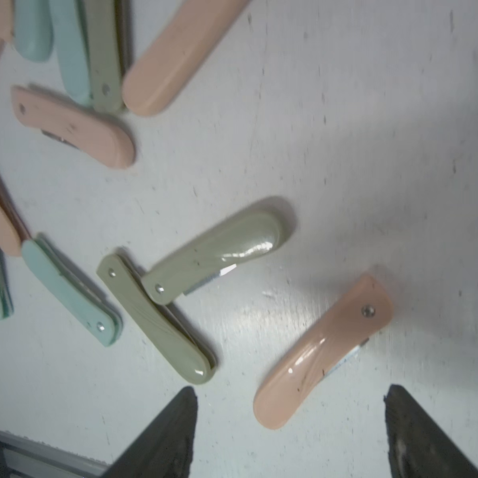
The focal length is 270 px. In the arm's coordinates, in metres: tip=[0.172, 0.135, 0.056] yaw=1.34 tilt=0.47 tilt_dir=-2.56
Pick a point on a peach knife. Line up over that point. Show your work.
Peach knife: at (323, 352)
Spot straight below the gripper: (305, 347)
Offset right in the picture ≈ 0.009 m
Offset up in the picture ≈ 0.000 m
Picture right, in the arm's axes = (cos(yaw), sin(yaw)) = (cos(1.34), sin(1.34)) = (0.229, 0.973)
Picture up, in the arm's axes = (-sin(yaw), cos(yaw)) = (-0.973, 0.229)
Move = offset right × picture right + offset up × picture up = 0.009 × (0.229, 0.973) + 0.000 × (-0.973, 0.229) = (0.002, 0.009) m
Target = tip + move = (0.172, 0.135) + (0.002, 0.009) = (0.174, 0.144) m
Distance to move = √(0.002² + 0.009²) = 0.009 m
Lined up before moving (within 0.02 m)? 0.009 < 0.02, so yes
